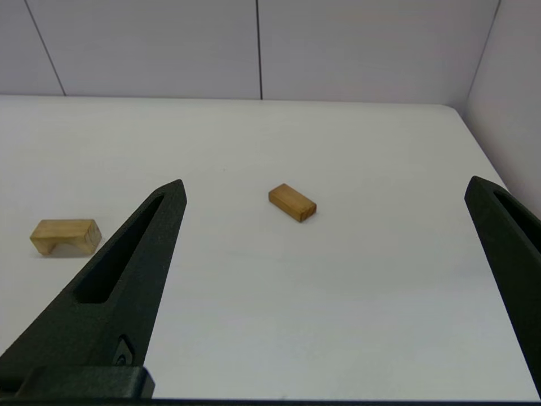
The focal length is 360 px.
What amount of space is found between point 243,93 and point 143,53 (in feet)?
0.619

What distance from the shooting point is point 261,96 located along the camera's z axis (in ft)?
2.305

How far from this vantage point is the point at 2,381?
65 mm

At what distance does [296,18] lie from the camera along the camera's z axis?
0.607 metres

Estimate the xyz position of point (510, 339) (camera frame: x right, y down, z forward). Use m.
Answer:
(0.213, 0.121, 0.307)

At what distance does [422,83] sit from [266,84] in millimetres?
290

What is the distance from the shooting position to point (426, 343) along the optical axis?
0.310m

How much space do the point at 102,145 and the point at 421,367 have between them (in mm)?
541

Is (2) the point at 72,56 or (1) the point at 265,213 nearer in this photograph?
(1) the point at 265,213

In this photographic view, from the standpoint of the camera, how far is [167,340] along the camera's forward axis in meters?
0.325

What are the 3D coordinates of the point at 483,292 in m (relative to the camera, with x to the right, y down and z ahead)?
(0.212, 0.089, 0.347)

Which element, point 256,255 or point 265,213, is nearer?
point 256,255

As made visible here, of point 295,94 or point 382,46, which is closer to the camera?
point 382,46

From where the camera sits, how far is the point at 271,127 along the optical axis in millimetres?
620

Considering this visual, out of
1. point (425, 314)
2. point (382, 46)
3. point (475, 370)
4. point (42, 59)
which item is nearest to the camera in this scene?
point (475, 370)

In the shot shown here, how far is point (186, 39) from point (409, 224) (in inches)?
19.36

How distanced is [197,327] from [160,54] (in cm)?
52.1

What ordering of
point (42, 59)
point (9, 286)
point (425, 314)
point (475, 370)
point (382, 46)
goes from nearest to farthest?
point (475, 370), point (425, 314), point (9, 286), point (382, 46), point (42, 59)

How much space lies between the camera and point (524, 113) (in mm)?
493

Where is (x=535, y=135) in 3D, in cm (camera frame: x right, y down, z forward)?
(35.7, -9.2, 46.8)

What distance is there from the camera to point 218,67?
67.2cm

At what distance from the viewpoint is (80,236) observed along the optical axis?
1.254 ft

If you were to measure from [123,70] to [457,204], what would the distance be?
2.020ft
